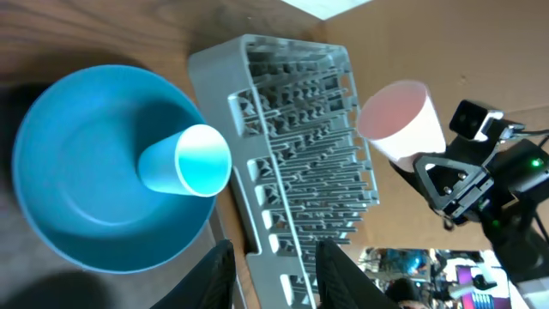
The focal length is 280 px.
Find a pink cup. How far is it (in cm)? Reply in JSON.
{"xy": [397, 121], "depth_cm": 26.8}
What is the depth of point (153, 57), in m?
0.363
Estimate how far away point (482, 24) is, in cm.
72.6
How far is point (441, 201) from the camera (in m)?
0.295
